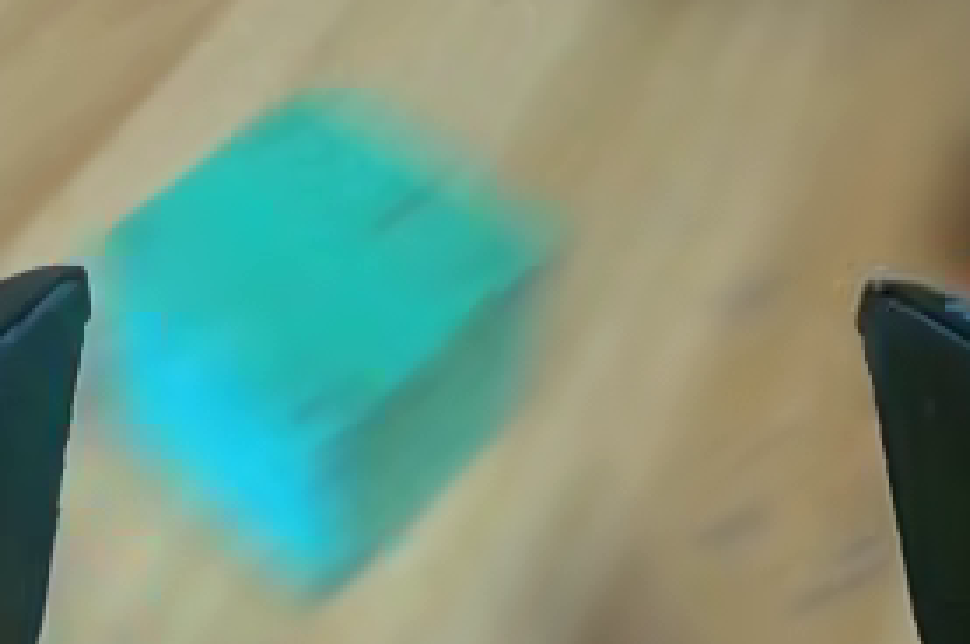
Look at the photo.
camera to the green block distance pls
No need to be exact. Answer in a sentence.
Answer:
It's roughly 155 mm from the lens.
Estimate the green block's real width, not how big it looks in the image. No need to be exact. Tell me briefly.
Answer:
About 55 mm, judging by the image.
